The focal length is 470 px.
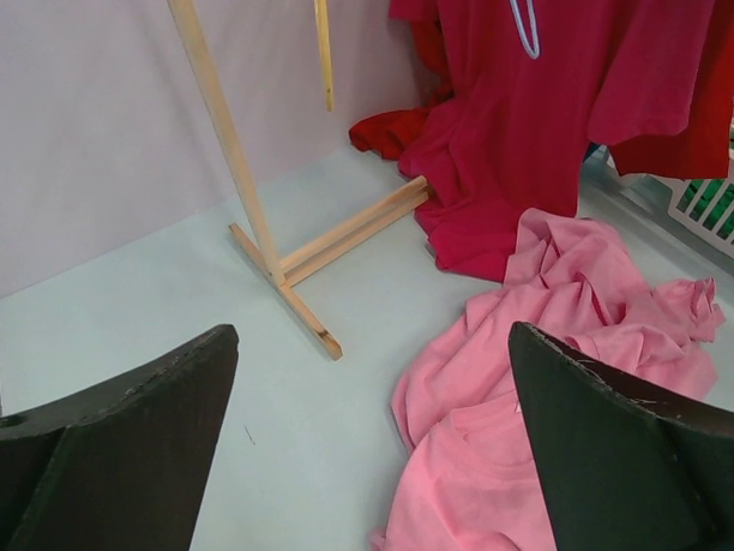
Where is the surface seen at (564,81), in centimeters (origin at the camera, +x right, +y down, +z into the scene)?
(22.3, -22.0, 52.2)

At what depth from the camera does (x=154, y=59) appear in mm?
578

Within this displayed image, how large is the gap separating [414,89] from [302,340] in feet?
1.679

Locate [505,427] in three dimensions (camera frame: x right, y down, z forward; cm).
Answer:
(14.4, 15.8, 48.1)

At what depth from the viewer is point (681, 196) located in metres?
0.618

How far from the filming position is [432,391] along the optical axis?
0.499 metres

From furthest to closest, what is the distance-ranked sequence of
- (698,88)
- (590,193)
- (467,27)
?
(590,193), (467,27), (698,88)

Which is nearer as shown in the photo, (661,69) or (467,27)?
(661,69)

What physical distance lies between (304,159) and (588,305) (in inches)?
20.17

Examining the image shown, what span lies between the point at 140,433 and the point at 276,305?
1.785ft

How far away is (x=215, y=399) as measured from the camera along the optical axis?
0.129 metres

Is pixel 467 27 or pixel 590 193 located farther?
pixel 590 193

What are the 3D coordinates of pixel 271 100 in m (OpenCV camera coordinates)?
(-0.143, -0.262, 0.703)

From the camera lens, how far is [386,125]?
2.585 feet

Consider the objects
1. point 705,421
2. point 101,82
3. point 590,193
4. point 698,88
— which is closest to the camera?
point 705,421

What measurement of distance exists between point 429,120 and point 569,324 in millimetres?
397

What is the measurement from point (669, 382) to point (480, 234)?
291 mm

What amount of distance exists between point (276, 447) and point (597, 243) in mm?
449

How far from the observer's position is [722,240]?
593 mm

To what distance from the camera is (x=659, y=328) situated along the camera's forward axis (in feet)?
1.620

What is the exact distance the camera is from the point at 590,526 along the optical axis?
9.3 centimetres

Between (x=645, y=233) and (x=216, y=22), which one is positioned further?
(x=645, y=233)

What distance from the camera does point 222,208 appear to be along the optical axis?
2.484ft
